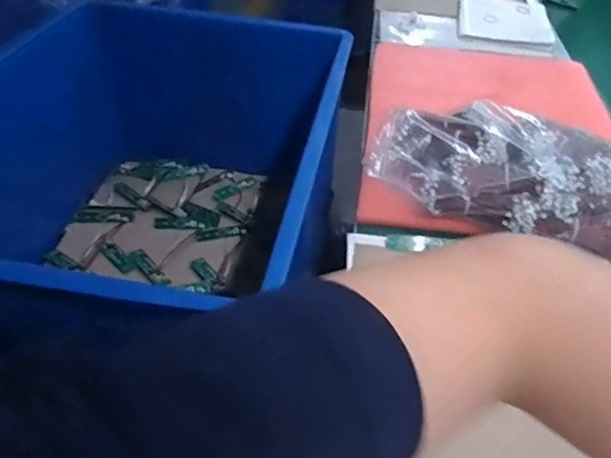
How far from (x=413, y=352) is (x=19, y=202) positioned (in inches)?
27.96

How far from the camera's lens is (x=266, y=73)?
2.621 feet

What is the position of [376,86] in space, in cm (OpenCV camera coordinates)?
(11.9, -23.2, 84.5)

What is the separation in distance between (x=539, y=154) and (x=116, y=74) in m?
0.525

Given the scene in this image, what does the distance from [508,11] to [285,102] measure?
2.112 ft

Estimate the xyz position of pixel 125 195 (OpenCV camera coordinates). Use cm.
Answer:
(-29.0, -5.4, 85.1)

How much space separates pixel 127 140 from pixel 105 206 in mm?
126

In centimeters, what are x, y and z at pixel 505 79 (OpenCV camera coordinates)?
(36.3, -26.9, 92.3)

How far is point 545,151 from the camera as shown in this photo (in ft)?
1.899

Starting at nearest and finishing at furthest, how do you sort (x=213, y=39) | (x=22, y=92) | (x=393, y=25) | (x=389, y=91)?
(x=22, y=92) < (x=213, y=39) < (x=389, y=91) < (x=393, y=25)

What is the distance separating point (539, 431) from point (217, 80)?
623 mm

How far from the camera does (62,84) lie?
2.051 feet

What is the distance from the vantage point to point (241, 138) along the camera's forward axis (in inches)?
34.60

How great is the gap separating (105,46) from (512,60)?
2.379ft

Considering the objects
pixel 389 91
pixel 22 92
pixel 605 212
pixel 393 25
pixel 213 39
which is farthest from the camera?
pixel 393 25

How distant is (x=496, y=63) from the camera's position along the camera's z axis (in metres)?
0.961

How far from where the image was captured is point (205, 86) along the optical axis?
77.3 cm

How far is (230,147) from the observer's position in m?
0.888

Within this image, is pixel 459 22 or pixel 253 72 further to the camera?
pixel 459 22

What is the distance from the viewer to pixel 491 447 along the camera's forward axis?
389mm

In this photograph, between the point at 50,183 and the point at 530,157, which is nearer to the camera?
the point at 530,157

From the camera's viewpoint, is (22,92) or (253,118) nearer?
(22,92)

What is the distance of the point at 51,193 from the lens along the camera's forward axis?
74.9 centimetres
